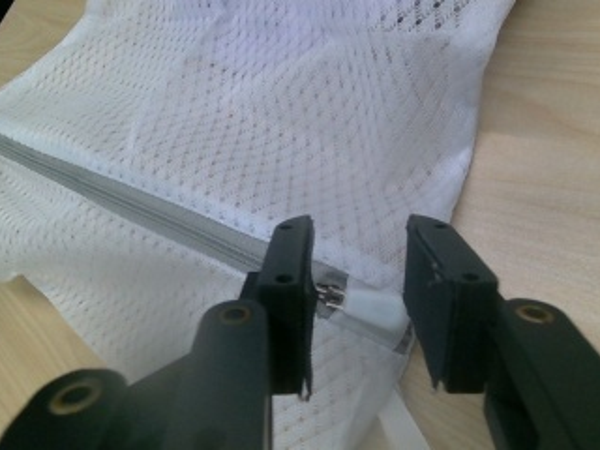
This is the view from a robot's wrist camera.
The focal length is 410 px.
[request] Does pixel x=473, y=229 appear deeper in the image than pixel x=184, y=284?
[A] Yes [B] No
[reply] B
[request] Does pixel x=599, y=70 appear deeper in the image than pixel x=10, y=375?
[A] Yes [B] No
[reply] B
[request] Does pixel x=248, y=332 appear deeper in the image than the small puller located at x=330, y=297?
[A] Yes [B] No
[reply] B
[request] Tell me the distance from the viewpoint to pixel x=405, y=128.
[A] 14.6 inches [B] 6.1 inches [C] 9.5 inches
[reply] B
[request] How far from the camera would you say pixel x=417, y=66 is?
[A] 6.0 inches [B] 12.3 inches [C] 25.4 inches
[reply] A
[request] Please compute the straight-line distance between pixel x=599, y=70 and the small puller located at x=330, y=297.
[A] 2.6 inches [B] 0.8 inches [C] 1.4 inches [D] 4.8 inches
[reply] D
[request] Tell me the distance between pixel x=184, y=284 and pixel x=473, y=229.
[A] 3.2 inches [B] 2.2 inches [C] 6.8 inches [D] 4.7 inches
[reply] D
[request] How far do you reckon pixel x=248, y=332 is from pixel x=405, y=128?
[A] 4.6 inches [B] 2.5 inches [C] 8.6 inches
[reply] A
